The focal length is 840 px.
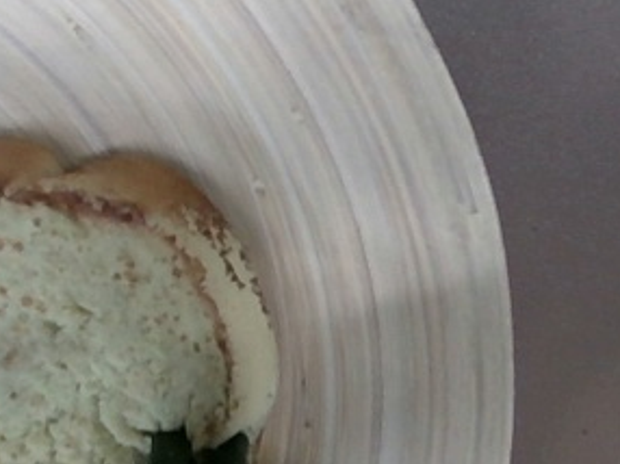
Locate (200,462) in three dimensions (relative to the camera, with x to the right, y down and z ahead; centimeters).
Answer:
(-1.9, 4.0, 14.9)

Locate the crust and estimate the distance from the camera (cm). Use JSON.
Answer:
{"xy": [207, 408], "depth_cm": 14.8}

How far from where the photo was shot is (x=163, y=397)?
0.145 meters

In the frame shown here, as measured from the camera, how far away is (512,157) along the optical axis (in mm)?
177

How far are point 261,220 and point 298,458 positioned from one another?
4.6cm

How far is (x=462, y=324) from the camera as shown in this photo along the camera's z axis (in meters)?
0.141

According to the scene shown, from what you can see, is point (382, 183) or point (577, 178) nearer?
point (382, 183)

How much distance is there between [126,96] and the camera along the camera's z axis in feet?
0.469

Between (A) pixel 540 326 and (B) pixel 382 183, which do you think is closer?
(B) pixel 382 183

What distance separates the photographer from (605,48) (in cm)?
17.1

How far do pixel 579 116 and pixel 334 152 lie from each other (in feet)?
0.214

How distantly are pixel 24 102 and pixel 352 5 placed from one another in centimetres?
6.3

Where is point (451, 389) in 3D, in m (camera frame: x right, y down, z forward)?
(0.024, 0.026, 0.145)

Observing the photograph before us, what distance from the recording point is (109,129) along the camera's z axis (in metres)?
0.147

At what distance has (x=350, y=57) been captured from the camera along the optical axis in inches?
5.08

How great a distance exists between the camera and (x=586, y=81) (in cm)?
17.3

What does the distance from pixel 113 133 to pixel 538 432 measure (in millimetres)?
118

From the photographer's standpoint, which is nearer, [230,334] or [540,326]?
[230,334]
